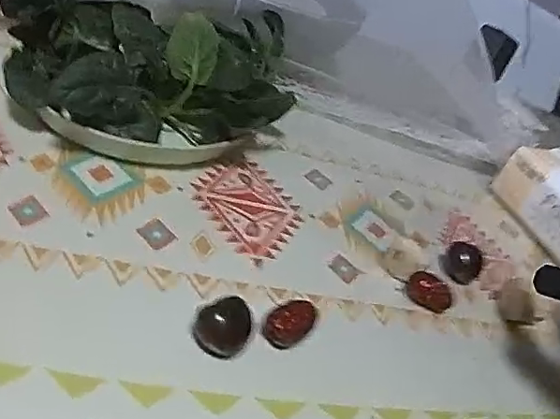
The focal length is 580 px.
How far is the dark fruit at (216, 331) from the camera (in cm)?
26.6
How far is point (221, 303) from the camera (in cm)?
26.1
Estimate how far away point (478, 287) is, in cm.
37.6
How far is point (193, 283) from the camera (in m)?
0.29
